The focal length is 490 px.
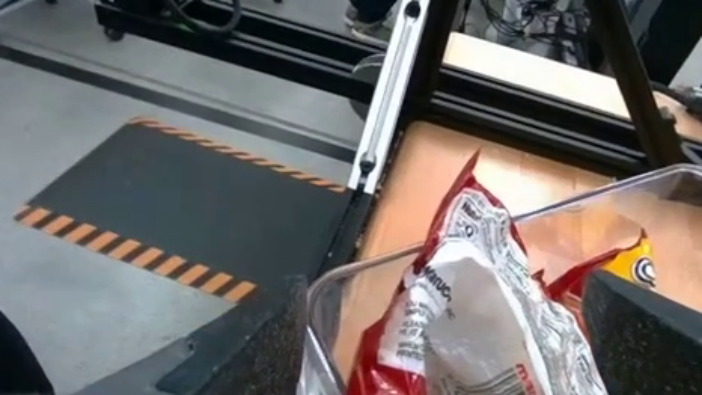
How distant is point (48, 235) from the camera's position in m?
1.244

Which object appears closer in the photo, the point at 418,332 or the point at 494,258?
the point at 418,332

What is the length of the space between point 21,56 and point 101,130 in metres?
0.497

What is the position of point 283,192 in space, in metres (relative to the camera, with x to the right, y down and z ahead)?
(-0.188, -0.014, 1.430)

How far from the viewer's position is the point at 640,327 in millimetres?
79

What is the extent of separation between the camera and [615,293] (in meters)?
0.088

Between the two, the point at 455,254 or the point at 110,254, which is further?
the point at 110,254

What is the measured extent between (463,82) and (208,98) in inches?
55.45

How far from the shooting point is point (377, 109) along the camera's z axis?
1.100ft

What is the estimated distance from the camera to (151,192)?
1.375 metres

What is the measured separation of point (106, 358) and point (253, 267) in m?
0.365

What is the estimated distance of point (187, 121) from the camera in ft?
5.264

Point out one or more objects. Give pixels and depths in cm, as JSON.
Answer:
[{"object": "red-and-white packet", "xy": [466, 355], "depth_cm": 13.1}]

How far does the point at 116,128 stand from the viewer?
1544 mm

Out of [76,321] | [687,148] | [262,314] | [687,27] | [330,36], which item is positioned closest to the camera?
[262,314]

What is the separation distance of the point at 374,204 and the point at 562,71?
12.16 inches

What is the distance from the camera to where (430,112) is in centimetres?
40.9

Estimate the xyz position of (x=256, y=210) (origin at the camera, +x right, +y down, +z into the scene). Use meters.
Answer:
(-0.254, 0.037, 1.372)
